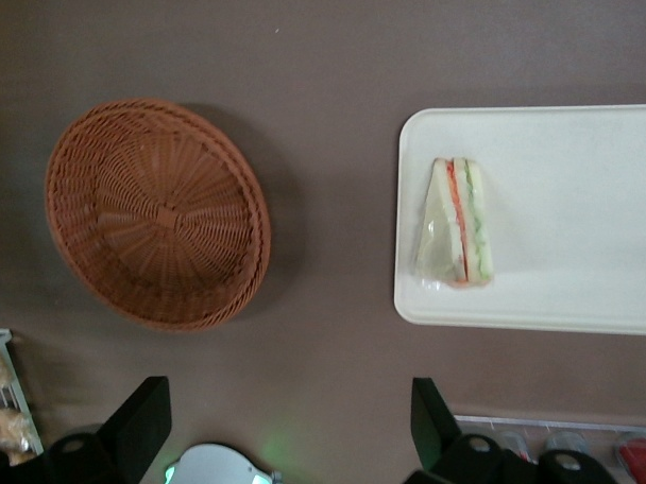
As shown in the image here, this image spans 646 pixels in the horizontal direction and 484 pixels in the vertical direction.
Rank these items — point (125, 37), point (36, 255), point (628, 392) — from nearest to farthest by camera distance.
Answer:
point (125, 37), point (628, 392), point (36, 255)

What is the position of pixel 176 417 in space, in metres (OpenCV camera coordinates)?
(-0.241, 0.291, 0.672)

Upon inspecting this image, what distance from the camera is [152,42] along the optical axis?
0.484m

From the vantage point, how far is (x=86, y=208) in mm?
545

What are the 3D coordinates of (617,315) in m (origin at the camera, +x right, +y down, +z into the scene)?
(0.363, 0.091, 0.501)

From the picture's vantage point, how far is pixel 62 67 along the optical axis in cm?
51.0

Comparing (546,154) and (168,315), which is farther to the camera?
(168,315)

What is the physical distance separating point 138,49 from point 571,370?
67.6 cm

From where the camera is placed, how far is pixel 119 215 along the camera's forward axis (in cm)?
54.8

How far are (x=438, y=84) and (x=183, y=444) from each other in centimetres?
67.5

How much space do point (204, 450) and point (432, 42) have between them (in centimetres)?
66.5

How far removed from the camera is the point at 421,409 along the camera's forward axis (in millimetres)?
130

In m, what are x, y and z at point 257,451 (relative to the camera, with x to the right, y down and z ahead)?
(-0.108, 0.347, 0.670)

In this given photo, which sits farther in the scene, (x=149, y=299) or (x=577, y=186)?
(x=149, y=299)

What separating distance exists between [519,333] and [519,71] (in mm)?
318

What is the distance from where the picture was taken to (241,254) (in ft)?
1.761

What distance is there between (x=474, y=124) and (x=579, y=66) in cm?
11.4

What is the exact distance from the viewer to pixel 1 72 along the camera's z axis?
0.524 meters

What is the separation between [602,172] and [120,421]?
1.683 feet

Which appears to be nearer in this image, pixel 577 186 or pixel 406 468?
pixel 577 186

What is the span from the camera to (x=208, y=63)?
0.481 m

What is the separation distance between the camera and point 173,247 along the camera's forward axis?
55.1 cm

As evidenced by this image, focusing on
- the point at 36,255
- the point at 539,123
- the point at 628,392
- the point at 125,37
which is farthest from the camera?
the point at 36,255
